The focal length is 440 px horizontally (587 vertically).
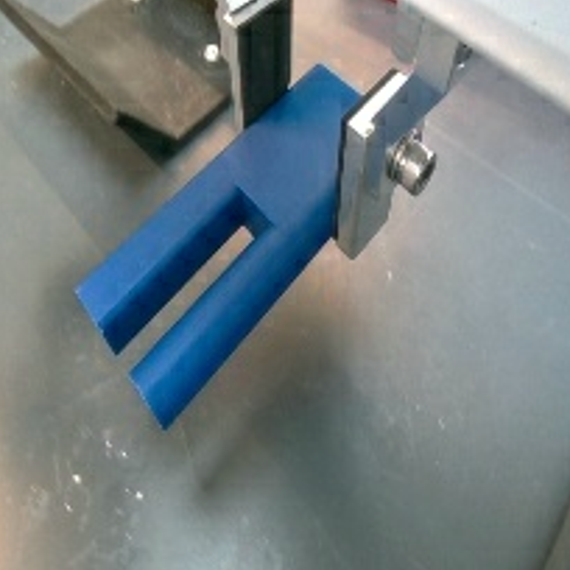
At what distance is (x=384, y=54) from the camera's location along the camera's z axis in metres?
0.261

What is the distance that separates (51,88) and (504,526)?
28.4 cm

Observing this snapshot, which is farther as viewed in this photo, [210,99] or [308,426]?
[210,99]

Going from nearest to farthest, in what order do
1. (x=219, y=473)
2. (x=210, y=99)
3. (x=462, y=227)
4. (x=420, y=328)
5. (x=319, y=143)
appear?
(x=319, y=143) → (x=219, y=473) → (x=420, y=328) → (x=462, y=227) → (x=210, y=99)

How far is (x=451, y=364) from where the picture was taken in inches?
6.88

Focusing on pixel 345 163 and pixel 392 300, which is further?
pixel 392 300

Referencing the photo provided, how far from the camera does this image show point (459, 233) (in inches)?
7.98

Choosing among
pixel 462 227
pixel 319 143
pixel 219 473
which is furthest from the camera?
pixel 462 227

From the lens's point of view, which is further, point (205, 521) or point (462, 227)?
point (462, 227)

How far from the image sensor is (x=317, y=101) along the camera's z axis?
0.147m

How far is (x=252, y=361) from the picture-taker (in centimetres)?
17.8

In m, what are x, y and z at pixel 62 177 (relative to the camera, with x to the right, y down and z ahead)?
(-0.116, -0.042, 0.225)

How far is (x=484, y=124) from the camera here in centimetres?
23.3

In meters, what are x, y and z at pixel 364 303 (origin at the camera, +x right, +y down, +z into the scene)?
(0.034, 0.006, 0.188)

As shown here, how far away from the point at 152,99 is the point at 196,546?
0.574ft

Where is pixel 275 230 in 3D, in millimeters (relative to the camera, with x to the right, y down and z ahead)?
(-3, -12, 126)

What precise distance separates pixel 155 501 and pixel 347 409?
0.074 m

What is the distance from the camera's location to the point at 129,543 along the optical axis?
0.494 feet

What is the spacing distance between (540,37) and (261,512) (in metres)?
0.134

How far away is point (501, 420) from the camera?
165mm

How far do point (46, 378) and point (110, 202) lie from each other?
7.2 centimetres

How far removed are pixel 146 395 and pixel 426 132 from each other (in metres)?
0.185

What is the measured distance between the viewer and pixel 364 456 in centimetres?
16.1
